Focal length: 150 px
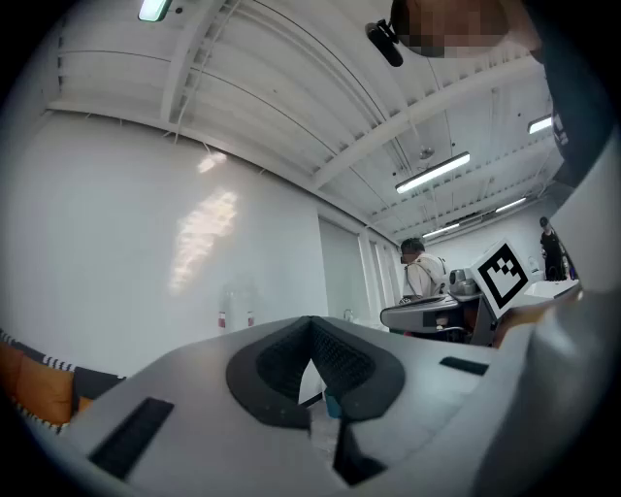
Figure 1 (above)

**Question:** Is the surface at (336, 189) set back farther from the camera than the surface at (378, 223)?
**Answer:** no

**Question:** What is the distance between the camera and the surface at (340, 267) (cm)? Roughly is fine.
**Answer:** 247

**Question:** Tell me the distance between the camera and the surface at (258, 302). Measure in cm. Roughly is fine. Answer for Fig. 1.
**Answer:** 118

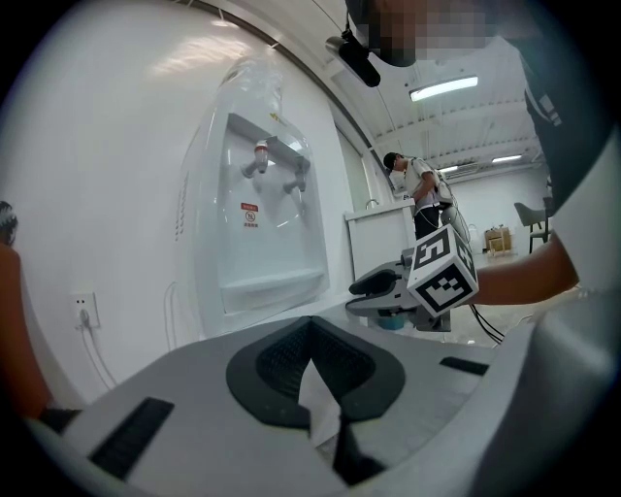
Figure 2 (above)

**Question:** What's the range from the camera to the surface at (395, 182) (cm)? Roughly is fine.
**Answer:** 420

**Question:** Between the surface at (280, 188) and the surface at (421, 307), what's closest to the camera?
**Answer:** surface at (421, 307)

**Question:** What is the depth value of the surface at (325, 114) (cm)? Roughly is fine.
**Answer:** 133

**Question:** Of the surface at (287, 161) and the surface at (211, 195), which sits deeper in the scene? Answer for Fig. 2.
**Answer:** surface at (287, 161)

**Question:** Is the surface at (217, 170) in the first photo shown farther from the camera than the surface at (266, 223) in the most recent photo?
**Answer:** yes

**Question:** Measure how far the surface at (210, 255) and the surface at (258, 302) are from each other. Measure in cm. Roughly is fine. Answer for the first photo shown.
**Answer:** 56

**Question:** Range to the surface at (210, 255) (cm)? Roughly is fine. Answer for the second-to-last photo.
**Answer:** 105

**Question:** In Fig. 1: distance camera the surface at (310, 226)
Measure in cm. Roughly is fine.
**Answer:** 201

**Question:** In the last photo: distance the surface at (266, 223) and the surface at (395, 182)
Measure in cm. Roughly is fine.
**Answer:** 534

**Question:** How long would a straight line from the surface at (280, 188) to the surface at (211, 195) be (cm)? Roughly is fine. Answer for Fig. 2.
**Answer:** 17

